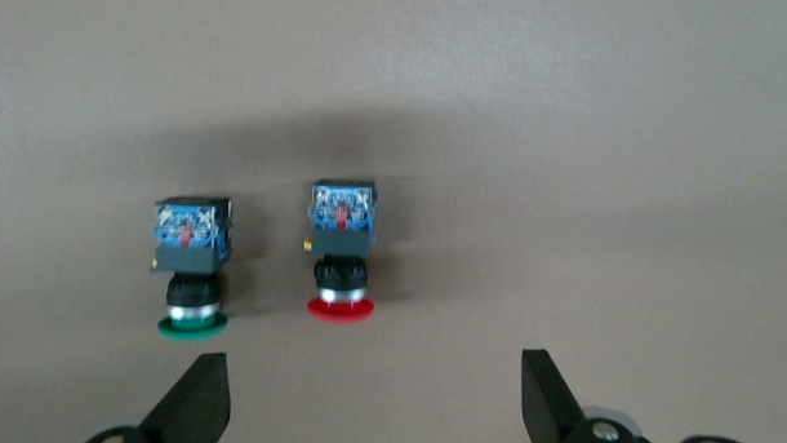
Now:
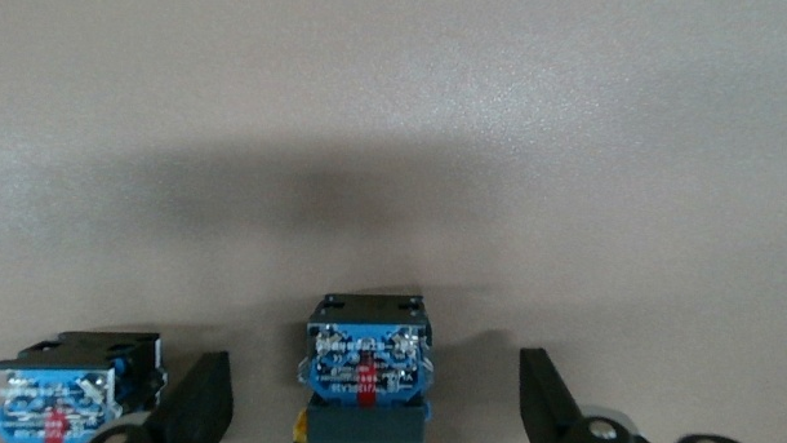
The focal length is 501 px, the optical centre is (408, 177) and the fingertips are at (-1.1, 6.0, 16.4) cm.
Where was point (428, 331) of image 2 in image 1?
[374, 193]
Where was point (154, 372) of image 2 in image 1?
[228, 218]
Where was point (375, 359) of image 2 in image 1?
[346, 205]
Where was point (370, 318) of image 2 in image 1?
[345, 184]
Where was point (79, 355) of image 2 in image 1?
[195, 201]
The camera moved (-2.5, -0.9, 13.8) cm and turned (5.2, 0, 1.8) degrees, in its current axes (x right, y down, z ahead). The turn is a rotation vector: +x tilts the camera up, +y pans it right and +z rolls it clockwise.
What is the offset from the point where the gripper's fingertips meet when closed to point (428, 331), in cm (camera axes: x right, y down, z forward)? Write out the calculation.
In image 1: (374, 193)
Lens distortion: small
With the camera's turn undone = (374, 193) rotated by (-5.2, 0, -1.8) degrees = (375, 240)
Shift in y = 240 - 331 = -91 px
Pixels from centre = 240 - 177 = 63 px
Depth = (focal length * move down - pixels from centre * move ahead) / shift = (501 * (-0.9) - 63 * 13.8) / (-91) = (-450.9 - 869.4) / (-91) = -1320.3 / (-91) = 14.5 cm
Right of the camera = (x - centre x) * depth / focal length = (428 - 408) * 14.5 / 501 = 0.6 cm
Down from the camera = (y - centre y) * depth / focal length = (331 - 177) * 14.5 / 501 = 4.5 cm
From the fingertips = (right, down, depth) - fingertips = (0.6, 4.5, 14.5) - (-1.1, 6.0, 16.4) = (1.7, -1.5, -1.9) cm
Between the fingers? maybe
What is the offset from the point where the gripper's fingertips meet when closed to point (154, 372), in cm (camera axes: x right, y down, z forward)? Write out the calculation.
In image 1: (228, 218)
Lens distortion: small
With the camera's turn undone = (228, 218) rotated by (-5.2, 0, -1.8) degrees = (228, 270)
Shift in y = 270 - 372 = -102 px
Pixels from centre = 270 - 177 = 93 px
Depth = (focal length * move down - pixels from centre * move ahead) / shift = (501 * (-0.9) - 93 * 13.8) / (-102) = (-450.9 - 1283.4) / (-102) = -1734.3 / (-102) = 17.0 cm
Right of the camera = (x - centre x) * depth / focal length = (154 - 408) * 17.0 / 501 = -8.6 cm
Down from the camera = (y - centre y) * depth / focal length = (372 - 177) * 17.0 / 501 = 6.6 cm
From the fingertips = (right, down, depth) - fingertips = (-8.6, 6.6, 17.0) - (-1.1, 6.0, 16.4) = (-7.5, 0.6, 0.6) cm
Between the fingers? no
